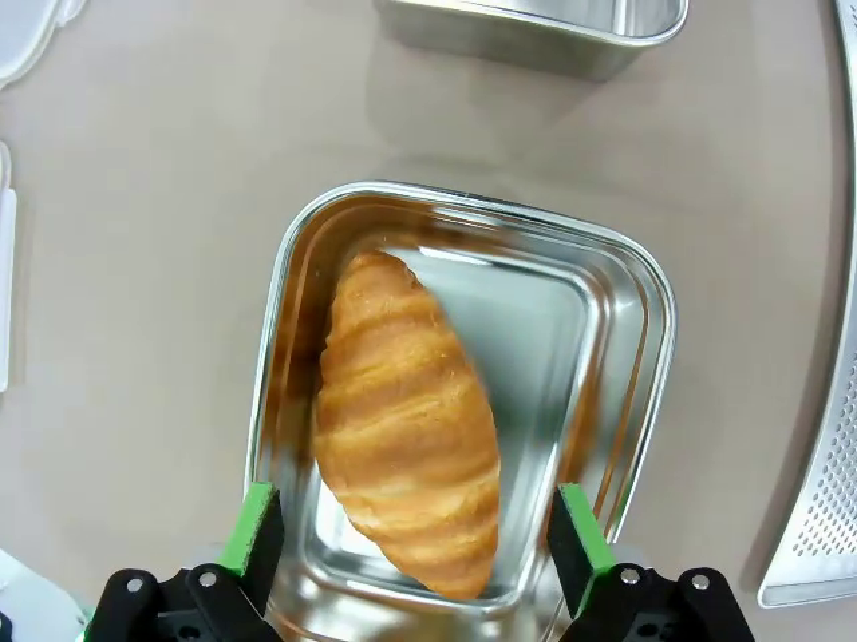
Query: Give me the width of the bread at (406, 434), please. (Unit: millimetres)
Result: roughly 65 mm
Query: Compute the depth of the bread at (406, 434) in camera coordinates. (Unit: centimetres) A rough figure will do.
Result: Looks like 16 cm.
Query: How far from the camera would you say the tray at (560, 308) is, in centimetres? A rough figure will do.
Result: The tray at (560, 308) sits about 19 cm away.
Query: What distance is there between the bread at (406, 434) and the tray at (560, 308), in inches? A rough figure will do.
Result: Around 3 in, point to point.
